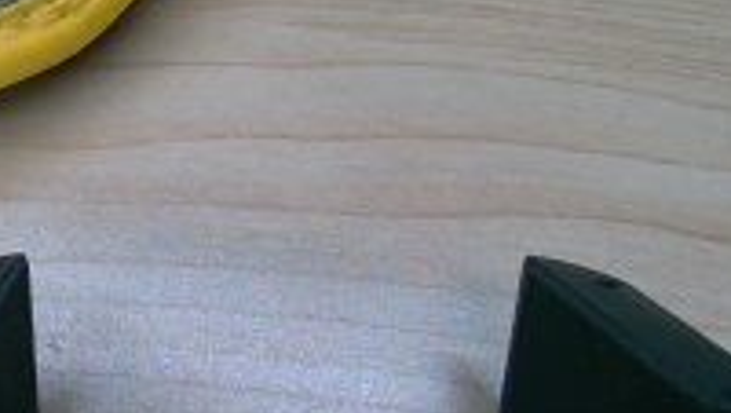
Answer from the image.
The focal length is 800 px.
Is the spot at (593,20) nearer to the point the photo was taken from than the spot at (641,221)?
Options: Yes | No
No
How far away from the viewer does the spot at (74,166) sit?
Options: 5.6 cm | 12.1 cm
12.1 cm
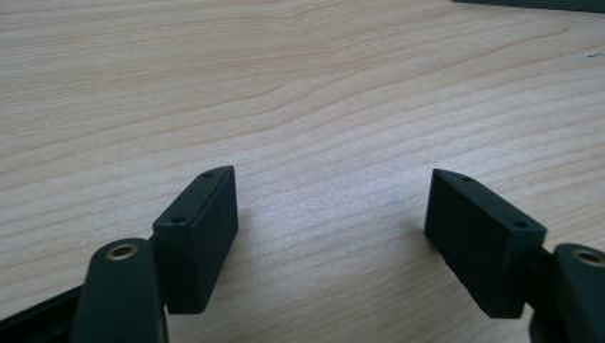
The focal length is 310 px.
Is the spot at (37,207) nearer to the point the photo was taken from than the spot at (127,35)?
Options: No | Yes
Yes
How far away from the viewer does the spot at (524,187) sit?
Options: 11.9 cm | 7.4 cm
11.9 cm
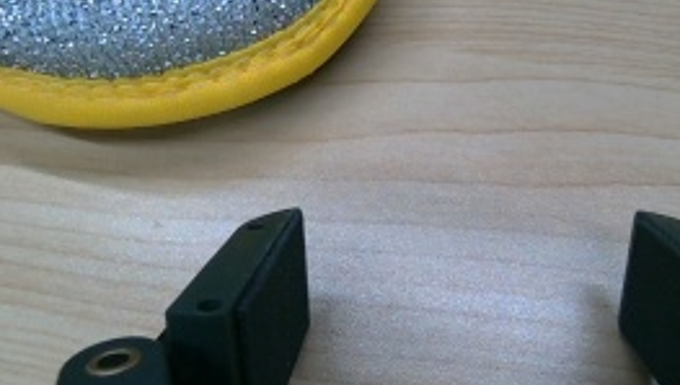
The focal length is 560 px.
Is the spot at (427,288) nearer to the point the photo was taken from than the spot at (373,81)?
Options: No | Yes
Yes
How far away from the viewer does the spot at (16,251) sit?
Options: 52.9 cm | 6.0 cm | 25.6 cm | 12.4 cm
12.4 cm
